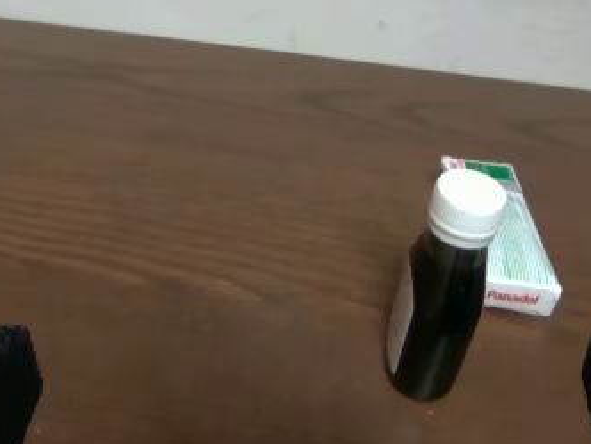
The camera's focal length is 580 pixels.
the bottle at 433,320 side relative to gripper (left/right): right
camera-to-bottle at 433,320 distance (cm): 25
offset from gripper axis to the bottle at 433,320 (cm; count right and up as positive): [6, -11]
